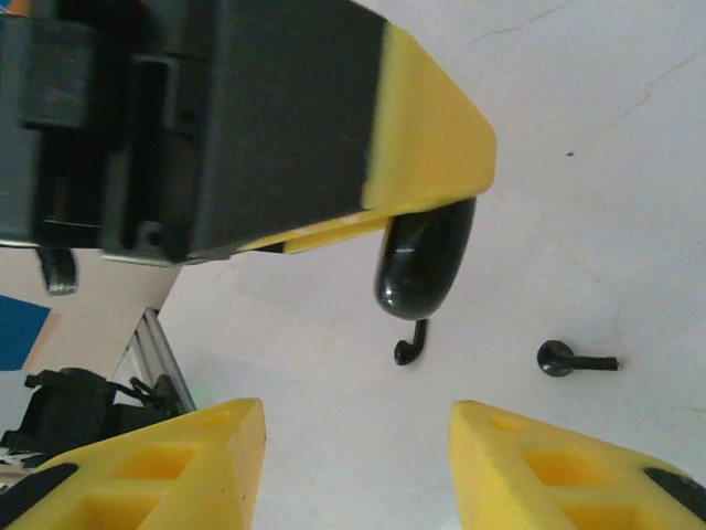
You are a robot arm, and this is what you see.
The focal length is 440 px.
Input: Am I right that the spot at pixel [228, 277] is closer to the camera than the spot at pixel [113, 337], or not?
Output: yes
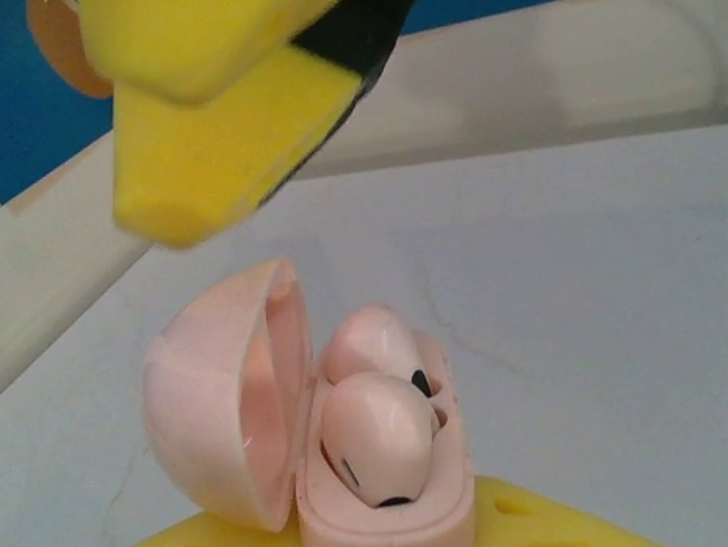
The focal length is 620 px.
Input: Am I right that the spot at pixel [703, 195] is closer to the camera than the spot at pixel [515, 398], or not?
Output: no
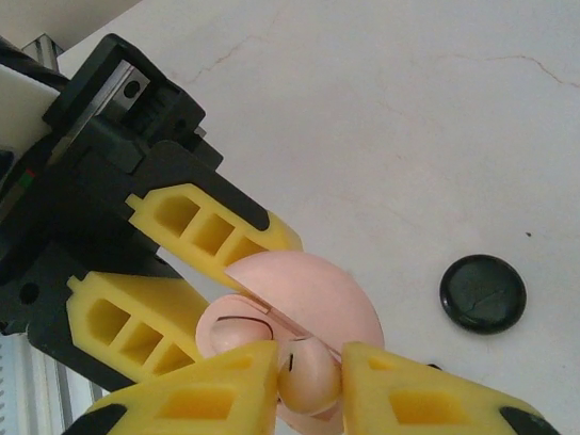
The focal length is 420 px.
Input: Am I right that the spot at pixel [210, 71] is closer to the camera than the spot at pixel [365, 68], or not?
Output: no
